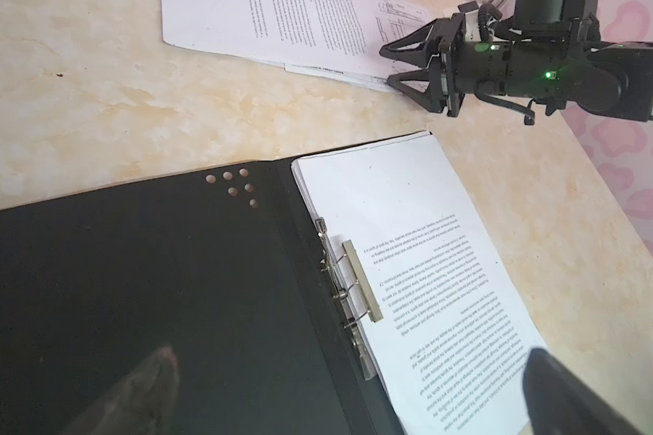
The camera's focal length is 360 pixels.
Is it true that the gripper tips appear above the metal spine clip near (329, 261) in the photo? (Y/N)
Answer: N
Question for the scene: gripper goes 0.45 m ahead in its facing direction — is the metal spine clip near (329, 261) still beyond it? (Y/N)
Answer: N
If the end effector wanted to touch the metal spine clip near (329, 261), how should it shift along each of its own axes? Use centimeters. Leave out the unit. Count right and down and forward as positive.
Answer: [-1.3, 12.9, 19.0]
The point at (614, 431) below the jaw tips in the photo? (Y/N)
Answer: Y
